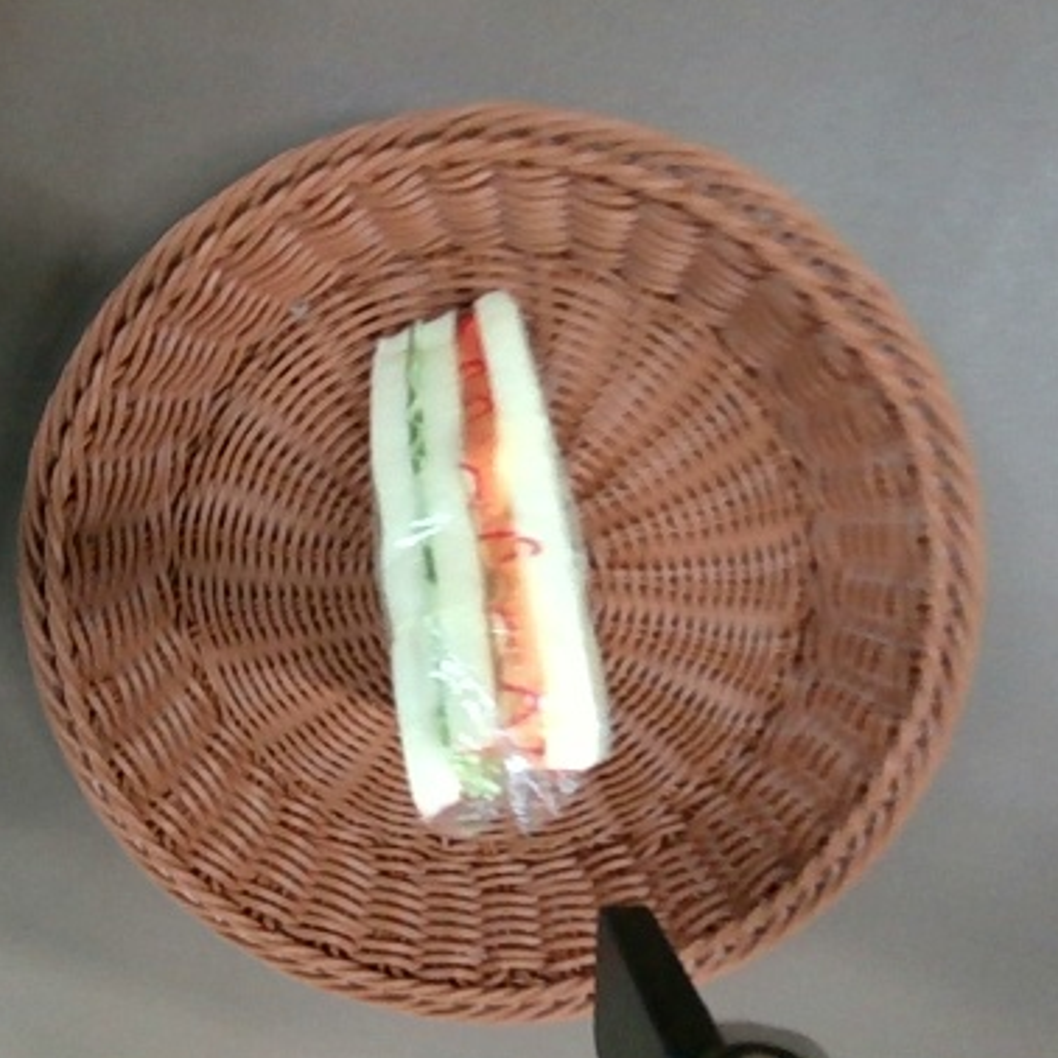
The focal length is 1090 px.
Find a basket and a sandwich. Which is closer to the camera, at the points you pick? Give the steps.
Basket: pixel (188, 723), depth ~ 38.6 cm
Sandwich: pixel (477, 558), depth ~ 28.5 cm
Depths: 28.5 < 38.6
Closer: sandwich
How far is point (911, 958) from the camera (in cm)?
41.8
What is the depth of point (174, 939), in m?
0.44
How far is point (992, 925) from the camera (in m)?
0.41
